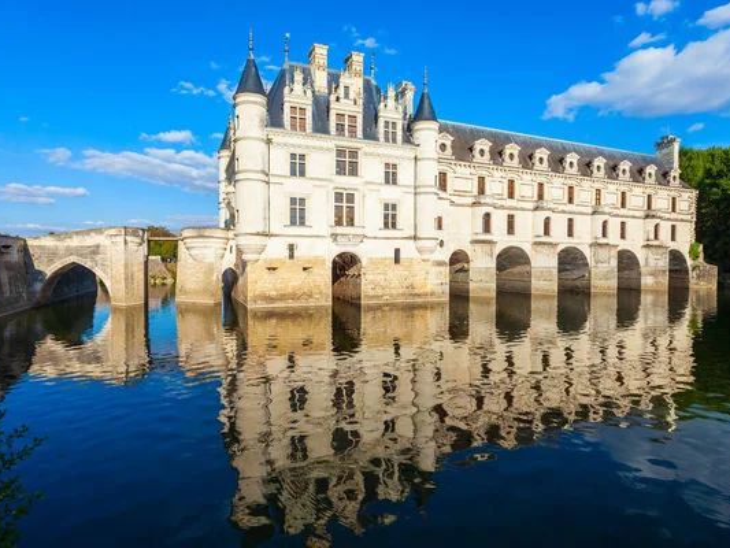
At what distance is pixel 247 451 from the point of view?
9687 mm

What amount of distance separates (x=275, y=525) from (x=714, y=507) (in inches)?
297

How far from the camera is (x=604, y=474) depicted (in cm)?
903

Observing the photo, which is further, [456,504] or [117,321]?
[117,321]

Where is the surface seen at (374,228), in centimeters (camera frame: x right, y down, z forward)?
(70, -353, 3432)

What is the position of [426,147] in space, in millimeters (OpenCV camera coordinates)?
(4778, -9914, 35143)

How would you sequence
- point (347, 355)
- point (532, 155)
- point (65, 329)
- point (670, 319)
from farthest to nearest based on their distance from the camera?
point (532, 155)
point (670, 319)
point (65, 329)
point (347, 355)

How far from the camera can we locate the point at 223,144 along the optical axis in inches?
1779

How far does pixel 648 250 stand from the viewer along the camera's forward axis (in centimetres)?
4999

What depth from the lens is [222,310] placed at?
3323cm

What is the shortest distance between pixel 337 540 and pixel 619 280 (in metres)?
55.3

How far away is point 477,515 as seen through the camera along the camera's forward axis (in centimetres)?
757

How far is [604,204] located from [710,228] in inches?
927

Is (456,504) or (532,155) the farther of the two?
(532,155)

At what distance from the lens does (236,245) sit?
33.3 m

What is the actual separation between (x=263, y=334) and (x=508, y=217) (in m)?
28.8

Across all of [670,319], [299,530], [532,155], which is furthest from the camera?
[532,155]

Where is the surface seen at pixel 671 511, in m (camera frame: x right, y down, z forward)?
(5.23, 4.05, 7.82)

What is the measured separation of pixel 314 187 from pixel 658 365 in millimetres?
23165

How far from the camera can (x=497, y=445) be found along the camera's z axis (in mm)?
10192

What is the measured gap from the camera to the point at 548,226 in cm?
4471

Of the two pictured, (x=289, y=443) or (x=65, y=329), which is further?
(x=65, y=329)

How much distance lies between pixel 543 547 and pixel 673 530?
2.26m
